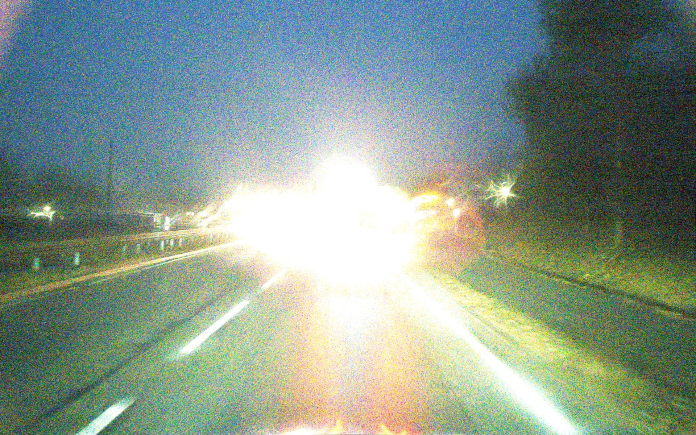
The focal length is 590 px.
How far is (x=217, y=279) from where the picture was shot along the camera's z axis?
45.3 ft

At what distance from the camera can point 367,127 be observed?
7826 centimetres

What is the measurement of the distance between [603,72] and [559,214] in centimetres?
1152

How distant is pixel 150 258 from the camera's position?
1802cm

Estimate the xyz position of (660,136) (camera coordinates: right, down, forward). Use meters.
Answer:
(8.59, -2.07, 16.38)

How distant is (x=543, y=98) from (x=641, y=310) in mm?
19405

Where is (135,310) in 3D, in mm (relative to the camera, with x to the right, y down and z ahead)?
(-3606, 1522, 9679)

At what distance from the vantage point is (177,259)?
785 inches

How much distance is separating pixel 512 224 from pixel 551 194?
15.3 meters

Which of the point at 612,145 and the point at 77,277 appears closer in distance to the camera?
the point at 77,277

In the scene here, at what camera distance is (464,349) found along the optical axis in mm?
7199

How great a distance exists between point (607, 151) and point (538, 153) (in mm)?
11434

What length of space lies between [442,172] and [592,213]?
48.6m

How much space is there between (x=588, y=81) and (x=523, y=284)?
879 centimetres

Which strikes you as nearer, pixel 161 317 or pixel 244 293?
pixel 161 317

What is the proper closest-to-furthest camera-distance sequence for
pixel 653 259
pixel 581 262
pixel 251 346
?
pixel 251 346, pixel 653 259, pixel 581 262

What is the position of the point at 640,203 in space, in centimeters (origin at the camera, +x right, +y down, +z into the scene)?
(827, -29, 1688)

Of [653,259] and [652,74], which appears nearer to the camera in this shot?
[653,259]

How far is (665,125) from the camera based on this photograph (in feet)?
53.5

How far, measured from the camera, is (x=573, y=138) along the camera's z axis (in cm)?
2247

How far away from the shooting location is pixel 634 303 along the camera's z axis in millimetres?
10109

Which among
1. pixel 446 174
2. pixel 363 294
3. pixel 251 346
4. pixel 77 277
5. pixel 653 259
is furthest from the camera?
pixel 446 174

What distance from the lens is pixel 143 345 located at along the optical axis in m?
7.19
